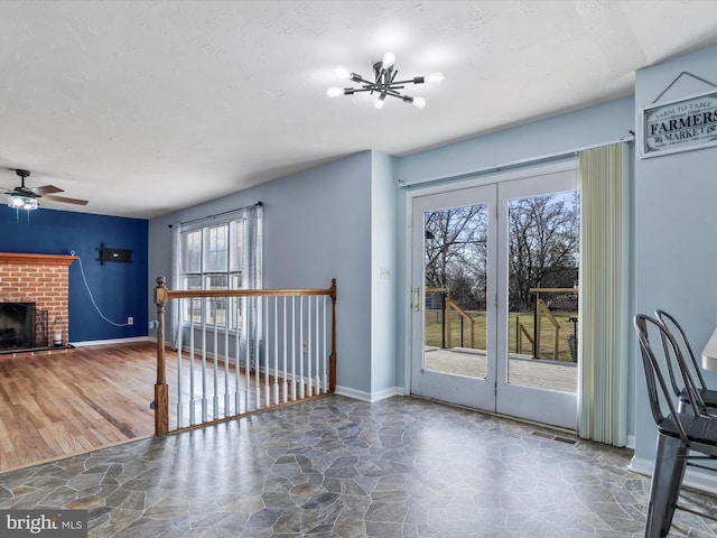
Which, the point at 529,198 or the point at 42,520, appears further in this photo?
the point at 529,198

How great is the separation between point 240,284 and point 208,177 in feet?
4.80

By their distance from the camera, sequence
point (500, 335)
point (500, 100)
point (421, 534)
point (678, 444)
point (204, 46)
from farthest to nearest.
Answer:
point (500, 335)
point (500, 100)
point (204, 46)
point (421, 534)
point (678, 444)

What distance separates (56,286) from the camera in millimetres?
7203

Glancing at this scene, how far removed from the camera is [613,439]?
2943mm

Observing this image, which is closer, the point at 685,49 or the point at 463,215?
the point at 685,49

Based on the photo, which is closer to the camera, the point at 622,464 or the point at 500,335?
the point at 622,464

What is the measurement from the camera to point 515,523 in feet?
6.65

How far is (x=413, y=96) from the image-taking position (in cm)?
293

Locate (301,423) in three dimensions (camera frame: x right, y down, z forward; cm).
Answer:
(-45, 124, 343)

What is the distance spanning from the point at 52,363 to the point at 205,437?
4.32m

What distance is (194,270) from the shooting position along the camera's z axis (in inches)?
280

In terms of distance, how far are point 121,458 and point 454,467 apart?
2.11 meters

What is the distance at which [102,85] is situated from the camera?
2740mm

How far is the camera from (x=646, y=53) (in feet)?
7.86

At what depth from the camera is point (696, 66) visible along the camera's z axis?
2.40m

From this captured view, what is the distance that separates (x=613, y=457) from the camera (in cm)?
275

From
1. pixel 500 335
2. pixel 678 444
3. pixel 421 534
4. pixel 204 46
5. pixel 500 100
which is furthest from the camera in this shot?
pixel 500 335

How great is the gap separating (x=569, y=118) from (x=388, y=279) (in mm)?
2072

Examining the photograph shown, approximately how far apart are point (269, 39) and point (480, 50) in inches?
45.2

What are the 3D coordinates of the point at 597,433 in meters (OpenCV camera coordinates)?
(1.68, 1.16, 3.00)

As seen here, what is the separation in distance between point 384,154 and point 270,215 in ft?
6.04

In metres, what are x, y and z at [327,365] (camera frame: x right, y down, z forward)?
(-0.32, 1.02, 4.48)
